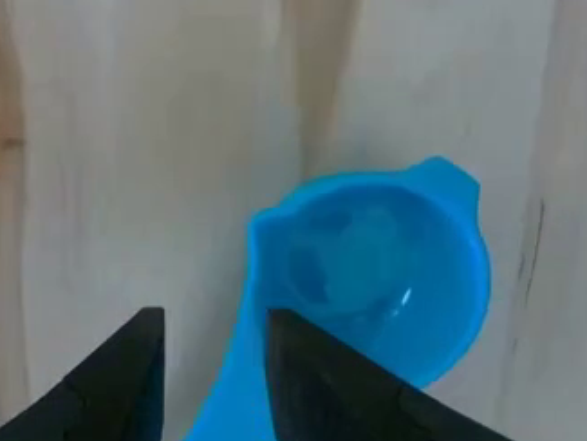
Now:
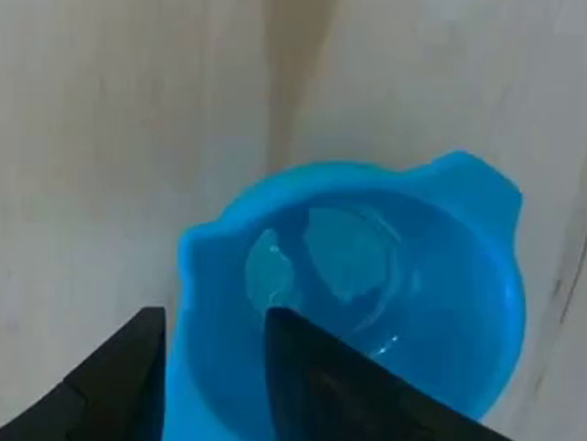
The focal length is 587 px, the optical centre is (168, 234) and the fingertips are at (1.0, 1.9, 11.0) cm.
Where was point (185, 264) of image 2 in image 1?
[253, 240]
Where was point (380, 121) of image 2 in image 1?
[382, 139]
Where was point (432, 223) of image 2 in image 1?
[423, 204]
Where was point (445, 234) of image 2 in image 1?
[432, 212]
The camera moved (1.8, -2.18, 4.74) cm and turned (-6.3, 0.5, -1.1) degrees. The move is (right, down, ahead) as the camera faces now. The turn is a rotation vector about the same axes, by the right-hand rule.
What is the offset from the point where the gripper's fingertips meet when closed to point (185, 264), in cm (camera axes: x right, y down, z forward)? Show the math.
In image 1: (253, 240)
Lens distortion: small
Corrected for the turn = (253, 240) rotated by (6.3, -0.5, 1.1) degrees = (249, 177)
Shift in y = 177 − 264 = -87 px
Pixels from centre = 177 − 234 = -57 px
Depth = (focal length × move down − pixels from centre × move ahead) / shift = (587 × (-2.18) − (-57) × 4.74) / (-87) = (-1279.66 − (-270.18)) / (-87) = -1009.48 / (-87) = 11.6 cm
Right of the camera = (x − centre x) × depth / focal length = (185 − 168) × 11.6 / 587 = 0.3 cm
Down from the camera = (y − centre y) × depth / focal length = (264 − 234) × 11.6 / 587 = 0.6 cm
Offset = (right, down, depth) − fingertips = (0.3, 0.6, 11.6) − (1.0, 1.9, 11.0) = (-0.7, -1.3, 0.6) cm
Is that point where the fingertips would close? maybe
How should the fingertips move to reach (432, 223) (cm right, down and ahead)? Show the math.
In image 1: (423, 204)
Lens distortion: small
Corrected for the turn = (423, 204) rotated by (6.3, -0.5, 1.1) degrees = (421, 144)
Shift in y = 144 − 223 = -79 px
Pixels from centre = 144 − 234 = -90 px
Depth = (focal length × move down − pixels from centre × move ahead) / shift = (587 × (-2.18) − (-90) × 4.74) / (-79) = (-1279.66 − (-426.6)) / (-79) = -853.06 / (-79) = 10.8 cm
Right of the camera = (x − centre x) × depth / focal length = (432 − 168) × 10.8 / 587 = 4.9 cm
Down from the camera = (y − centre y) × depth / focal length = (223 − 234) × 10.8 / 587 = -0.2 cm
Offset = (right, down, depth) − fingertips = (4.9, -0.2, 10.8) − (1.0, 1.9, 11.0) = (3.9, -2.1, -0.2) cm
Is that point where the fingertips would close? no
